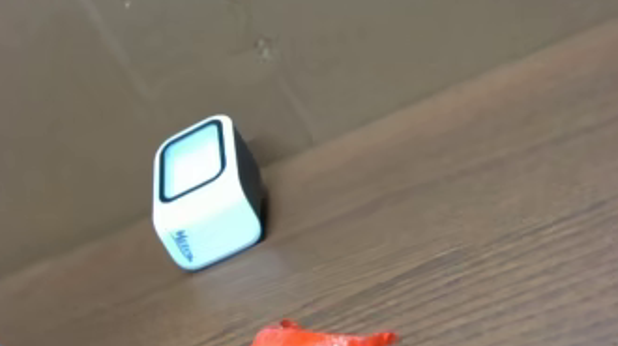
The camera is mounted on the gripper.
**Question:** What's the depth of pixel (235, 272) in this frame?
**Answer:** Roughly 20.8 inches from the viewpoint.

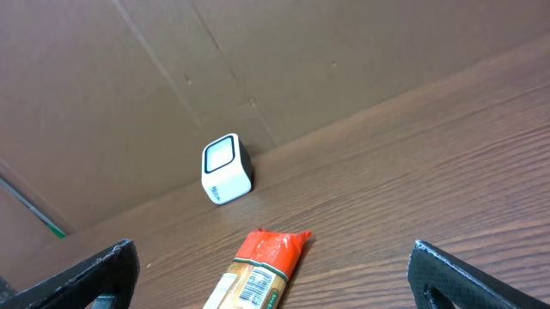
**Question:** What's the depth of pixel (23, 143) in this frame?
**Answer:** Roughly 30.5 inches from the viewpoint.

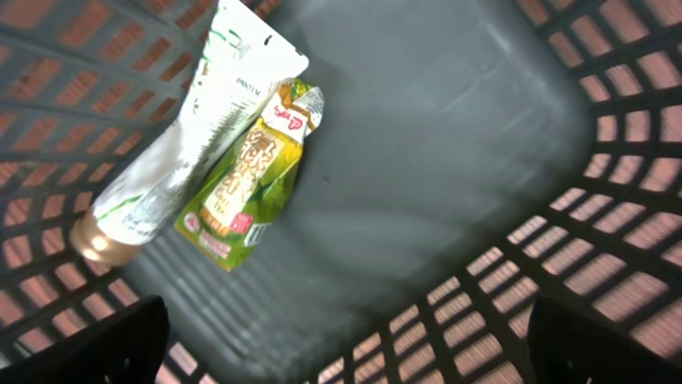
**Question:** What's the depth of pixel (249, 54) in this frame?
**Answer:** Roughly 8.7 inches from the viewpoint.

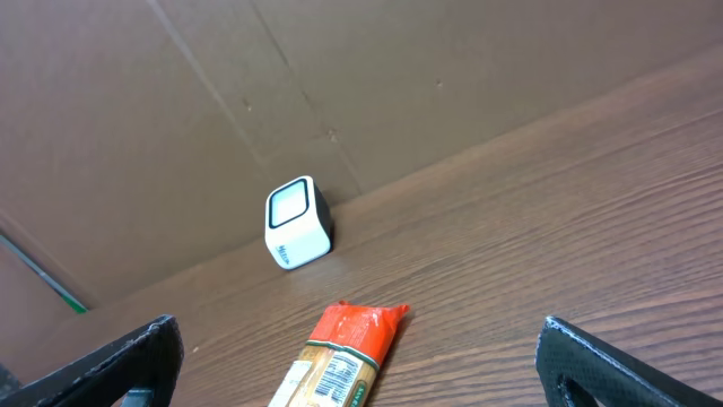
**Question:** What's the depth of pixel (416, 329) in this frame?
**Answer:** Roughly 13.4 inches from the viewpoint.

